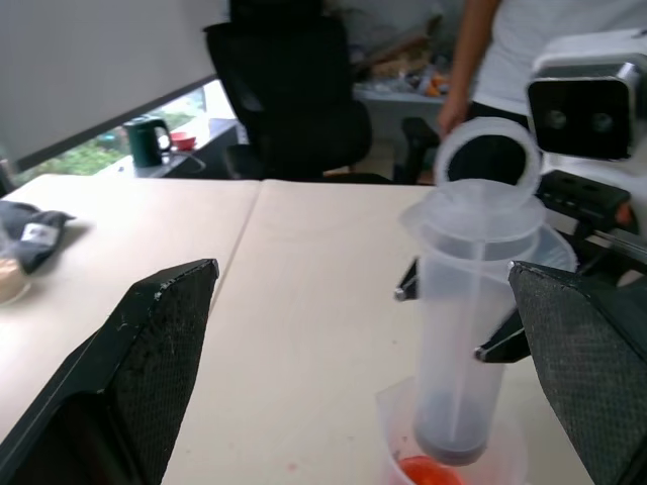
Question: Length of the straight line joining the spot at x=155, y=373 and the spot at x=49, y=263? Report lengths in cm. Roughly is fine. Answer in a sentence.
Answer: The real-world distance between the spot at x=155, y=373 and the spot at x=49, y=263 is approximately 46 cm.

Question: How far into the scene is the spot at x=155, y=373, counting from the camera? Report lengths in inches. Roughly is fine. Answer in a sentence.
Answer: The spot at x=155, y=373 has a depth from the camera of 3 in.

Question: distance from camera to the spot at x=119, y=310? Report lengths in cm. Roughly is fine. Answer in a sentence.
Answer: In camera coordinates, the spot at x=119, y=310 has a depth of 7 cm.

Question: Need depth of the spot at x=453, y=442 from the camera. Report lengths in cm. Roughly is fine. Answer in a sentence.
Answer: The z-distance from the camera to the spot at x=453, y=442 is 18 cm.

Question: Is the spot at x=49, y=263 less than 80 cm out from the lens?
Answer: yes

